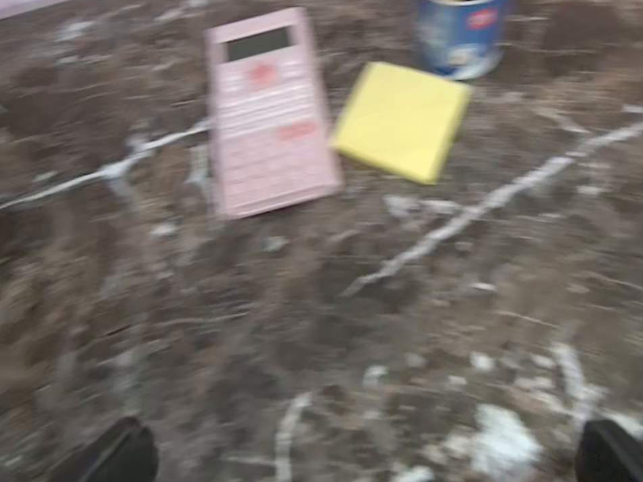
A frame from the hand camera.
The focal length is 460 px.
Operator: Please tell me the depth of the pink calculator as seen from the camera. [metres] Just the number.
Robot: 0.313
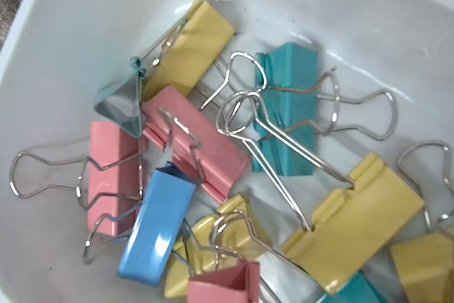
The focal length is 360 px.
Operator: Please tell me the depth of the blue clip near [171, 188] as seen from the camera. [metres] Just the number.
Robot: 0.161
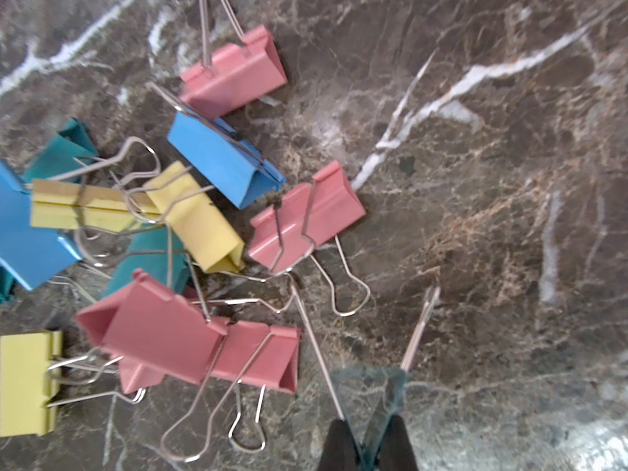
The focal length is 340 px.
Operator: Please tell me the depth of the pink clip near [322, 209] as seen from the camera. [metres] Just the number.
Robot: 0.146
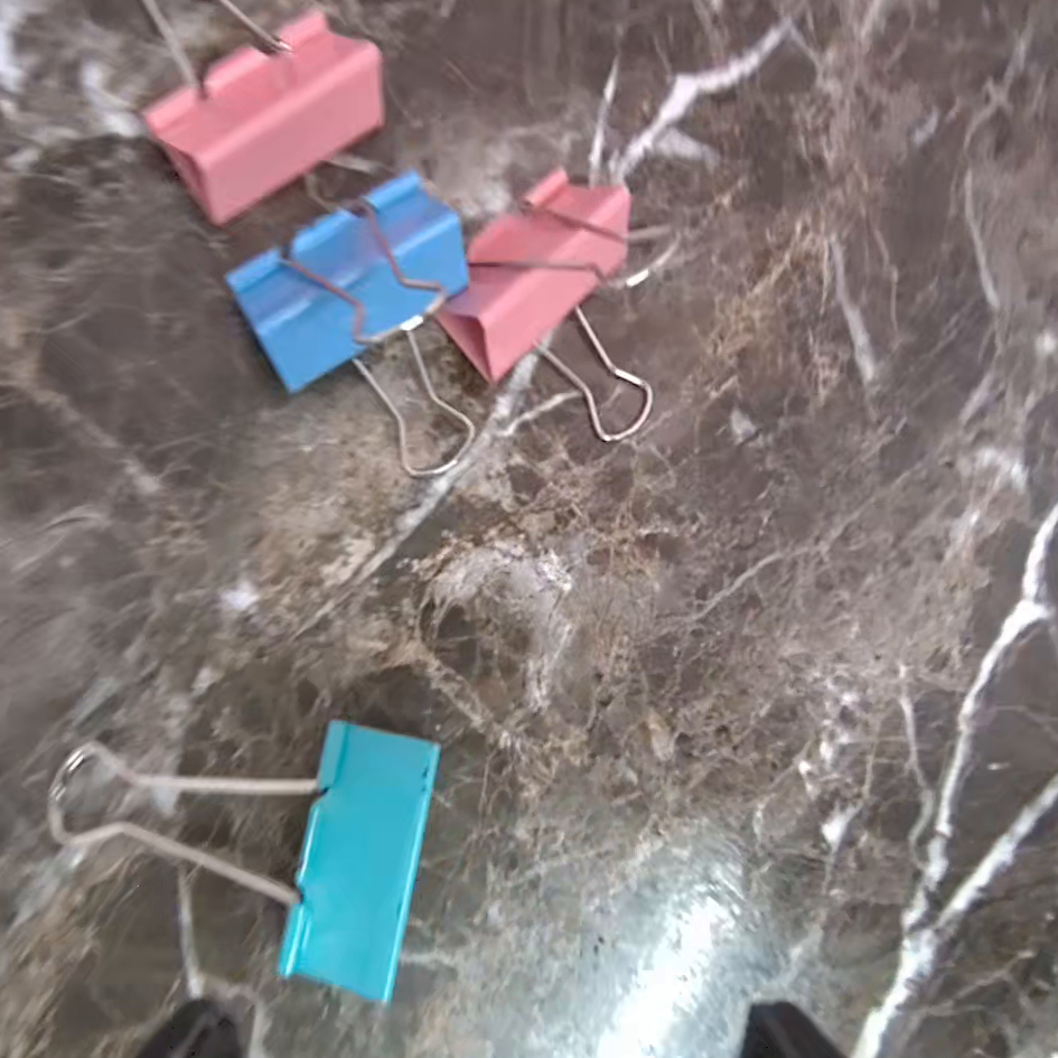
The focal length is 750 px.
Operator: Please tell me the depth of the pink clip near [284, 110] as seen from the camera. [metres] Just the number.
Robot: 0.175
